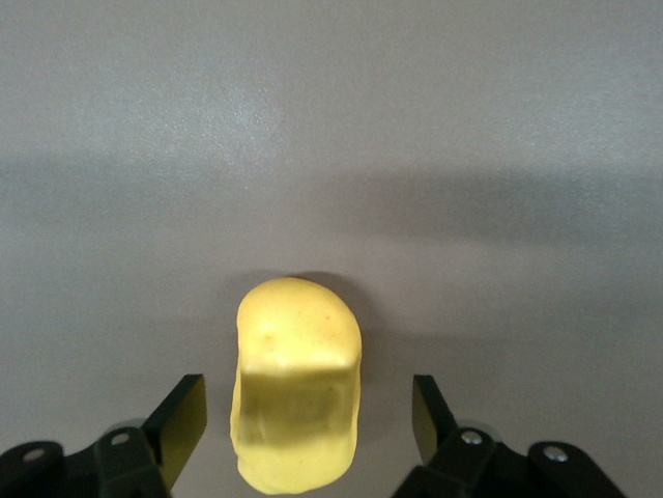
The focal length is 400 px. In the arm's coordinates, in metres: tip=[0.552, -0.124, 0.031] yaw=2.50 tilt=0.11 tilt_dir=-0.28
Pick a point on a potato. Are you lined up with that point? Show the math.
Potato: at (297, 386)
Spot straight below the gripper: (309, 405)
Gap right in the picture: about -0.002 m
Gap up in the picture: about 0.014 m
Picture right, in the arm's axes = (cos(yaw), sin(yaw)) = (cos(2.50), sin(2.50)) = (-0.801, 0.598)
Picture up, in the arm's axes = (-sin(yaw), cos(yaw)) = (-0.598, -0.801)
Move = gap right * picture right + gap up * picture up = -0.002 * (-0.801, 0.598) + 0.014 * (-0.598, -0.801) = (-0.007, -0.012) m
New position = tip + move = (0.552, -0.124) + (-0.007, -0.012) = (0.545, -0.136) m
Length of the move = sqrt((-0.007)^2 + (-0.012)^2) = 0.014 m
Lined up (within 0.02 m)? 0.014 < 0.02, so yes
